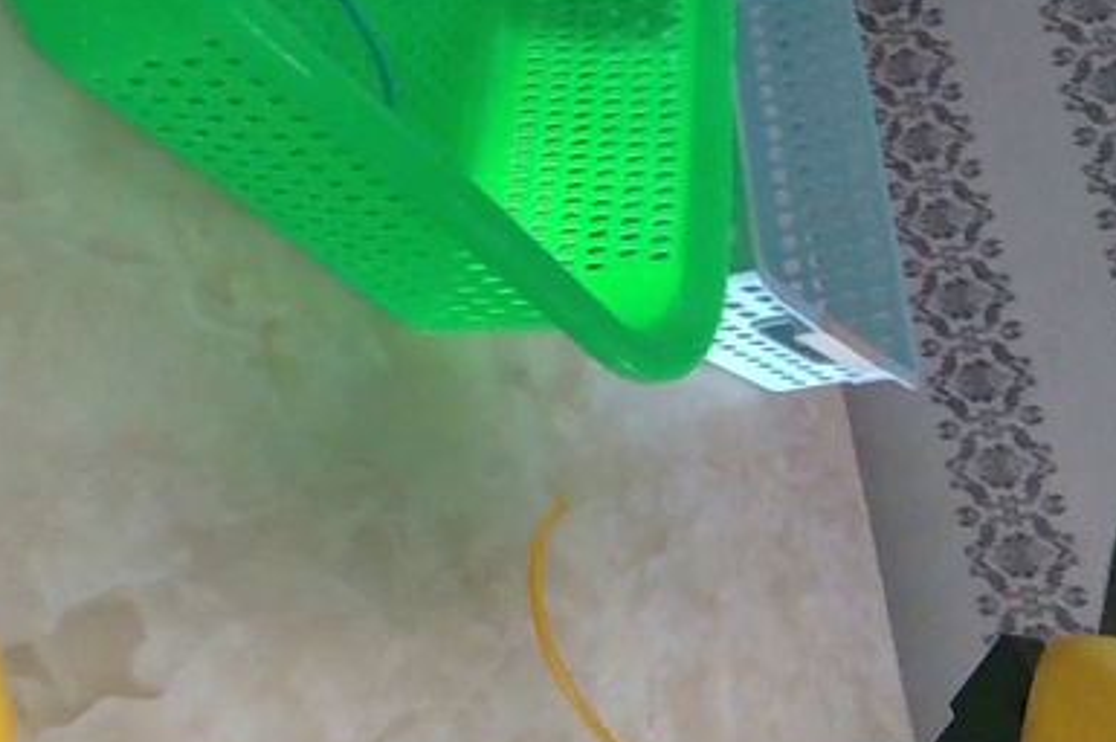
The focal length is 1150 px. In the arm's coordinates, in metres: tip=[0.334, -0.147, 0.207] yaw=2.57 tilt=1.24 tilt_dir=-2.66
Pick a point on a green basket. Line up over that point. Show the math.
Green basket: pixel (326, 178)
Where the gripper would land: left of the picture
Offset right in the picture ≈ 0.097 m
Offset up in the picture ≈ 0.155 m
Picture right, in the arm's axes = (cos(yaw), sin(yaw)) = (cos(2.57), sin(2.57)) = (-0.841, 0.541)
Picture up, in the arm's axes = (-sin(yaw), cos(yaw)) = (-0.541, -0.841)
Move = offset right × picture right + offset up × picture up = 0.097 × (-0.841, 0.541) + 0.155 × (-0.541, -0.841) = (-0.165, -0.078) m
Goal = tip + move = (0.334, -0.147) + (-0.165, -0.078) = (0.169, -0.225) m
Distance to move = √((-0.165)² + (-0.078)²) = 0.183 m
Already lined up (within 0.02 m)? 0.183 ≥ 0.02, so no
